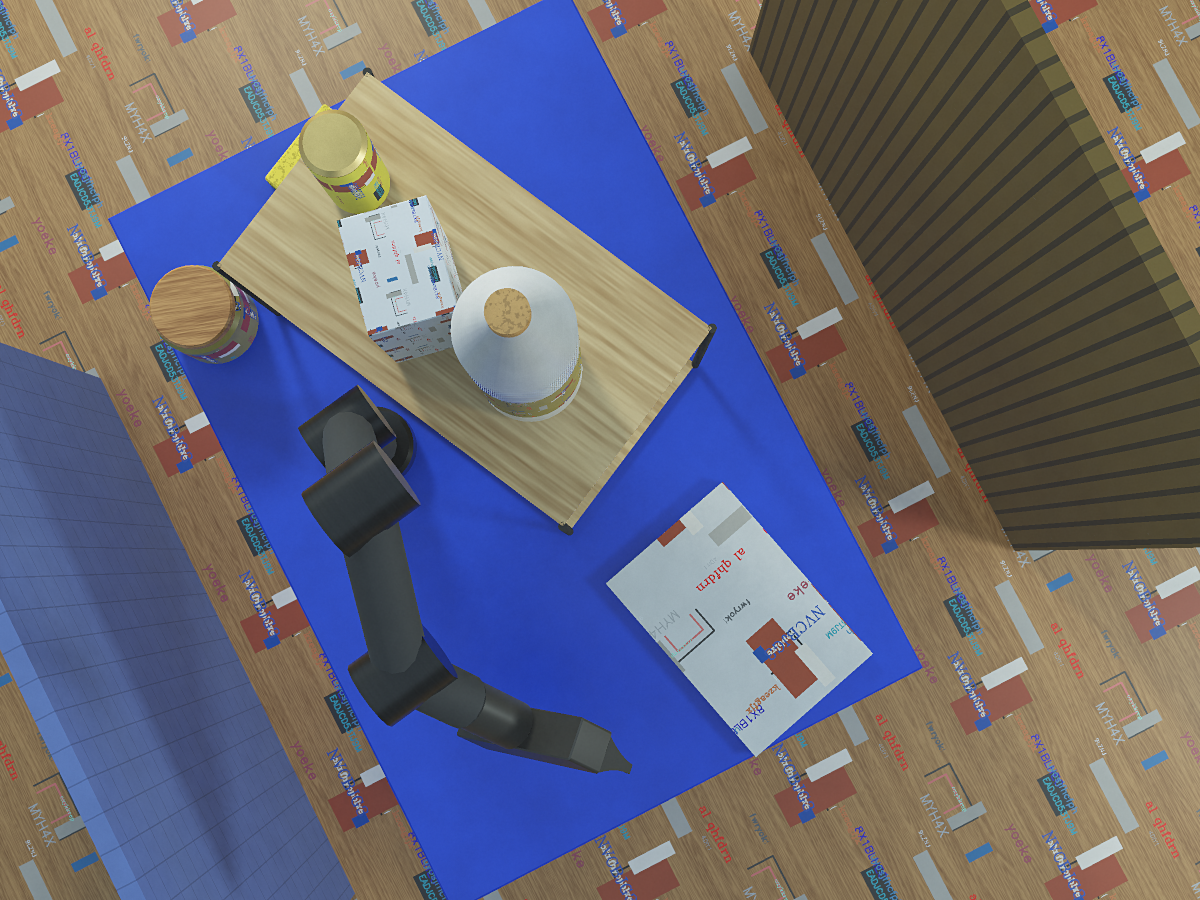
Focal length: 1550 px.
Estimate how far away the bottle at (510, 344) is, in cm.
106.2
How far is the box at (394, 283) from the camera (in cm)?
114.0
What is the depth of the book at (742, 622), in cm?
151.6
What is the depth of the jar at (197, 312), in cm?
153.6
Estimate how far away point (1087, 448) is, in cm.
164.8
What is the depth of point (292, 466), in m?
1.550
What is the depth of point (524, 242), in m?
1.314
